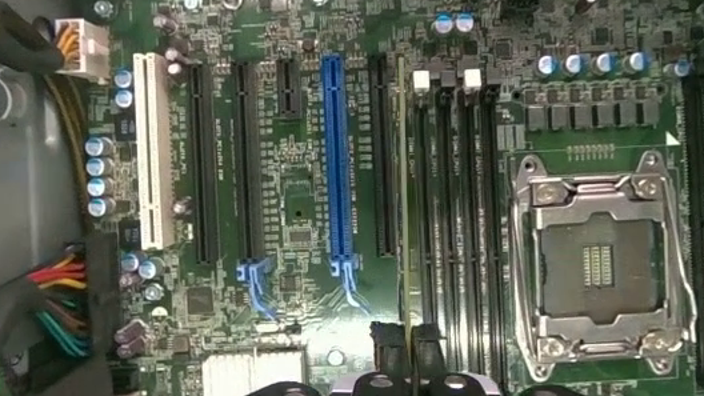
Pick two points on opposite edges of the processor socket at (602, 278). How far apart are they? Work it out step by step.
True size: about 8.2 cm
Opposite edges: (597, 175), (607, 358)
Size in pixels = sqrt((607 - 597)^2 + (358 - 175)^2) = 183 px
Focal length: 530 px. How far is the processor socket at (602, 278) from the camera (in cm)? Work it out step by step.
Depth = focal length * true size / size in pixels = 530 * 8.2 / 183 = 23.7 cm
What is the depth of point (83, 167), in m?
0.239
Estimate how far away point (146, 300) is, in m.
0.241
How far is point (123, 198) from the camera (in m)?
0.241
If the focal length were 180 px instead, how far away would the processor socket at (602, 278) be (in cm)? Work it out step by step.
Depth = focal length * true size / size in pixels = 180 * 8.2 / 183 = 8.1 cm
